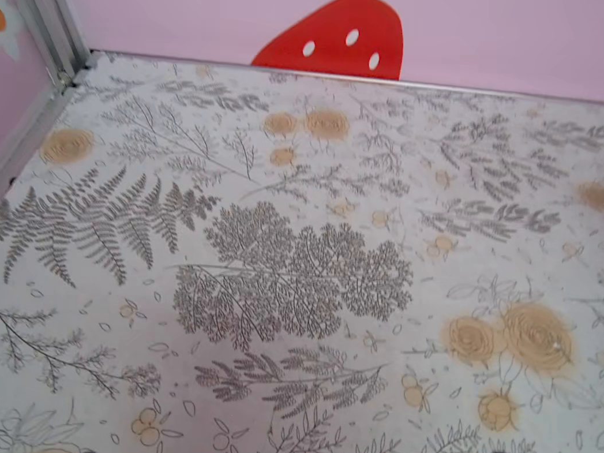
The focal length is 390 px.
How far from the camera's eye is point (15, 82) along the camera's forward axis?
0.370 m

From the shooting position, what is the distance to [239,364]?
0.218 metres

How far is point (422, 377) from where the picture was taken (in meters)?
0.218

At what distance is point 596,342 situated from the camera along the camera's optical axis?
23.7 centimetres

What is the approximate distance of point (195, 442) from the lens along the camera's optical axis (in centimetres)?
19.3

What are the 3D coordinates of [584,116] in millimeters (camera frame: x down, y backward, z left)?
(-94, -370, -262)

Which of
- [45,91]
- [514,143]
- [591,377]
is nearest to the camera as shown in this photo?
[591,377]

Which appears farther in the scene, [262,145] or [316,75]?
[316,75]

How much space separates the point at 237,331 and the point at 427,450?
12.0 centimetres

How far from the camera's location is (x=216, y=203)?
0.289 meters

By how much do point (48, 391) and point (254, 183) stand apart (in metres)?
0.182

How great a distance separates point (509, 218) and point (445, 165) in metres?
0.063

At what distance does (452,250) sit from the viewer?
273mm

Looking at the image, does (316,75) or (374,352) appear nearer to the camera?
(374,352)

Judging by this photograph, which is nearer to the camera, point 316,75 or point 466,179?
point 466,179

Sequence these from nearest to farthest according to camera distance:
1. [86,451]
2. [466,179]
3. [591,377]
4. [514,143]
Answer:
[86,451]
[591,377]
[466,179]
[514,143]

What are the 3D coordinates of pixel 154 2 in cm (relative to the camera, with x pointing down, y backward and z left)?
(-20.5, -39.2, 14.5)

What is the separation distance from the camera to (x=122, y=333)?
22.6cm

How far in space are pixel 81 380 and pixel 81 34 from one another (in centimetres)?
35.7

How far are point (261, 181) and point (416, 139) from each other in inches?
5.54

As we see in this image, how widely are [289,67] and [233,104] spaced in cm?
10.1

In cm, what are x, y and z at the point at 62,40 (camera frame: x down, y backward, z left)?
(-17.5, -40.1, 24.4)

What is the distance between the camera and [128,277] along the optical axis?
0.816ft
